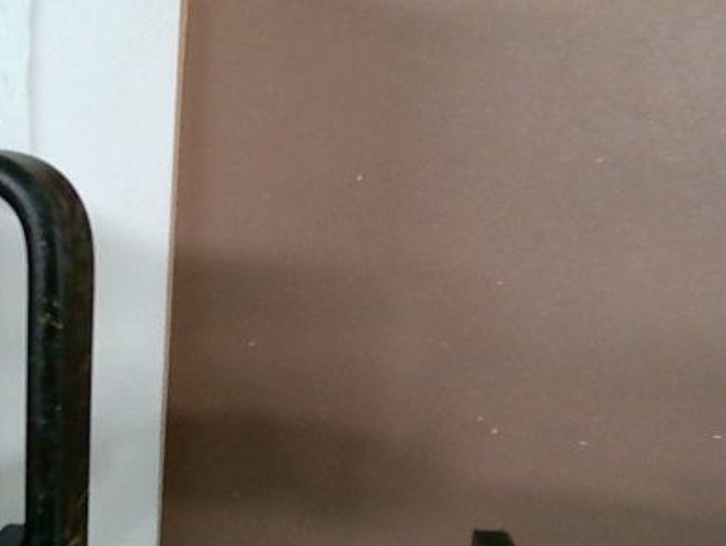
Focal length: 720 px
By my estimate, pixel 460,105 is 26.7 centimeters from the camera.
Between the black U-shaped handle at 58,438 and pixel 561,341, the nearer to the camera turns out to be the black U-shaped handle at 58,438.
The range from the camera to pixel 265,202 is 27.9 centimeters.
Measured in 3D, the distance from pixel 561,341 to the black U-shaped handle at 58,438 is 19.4 centimeters.
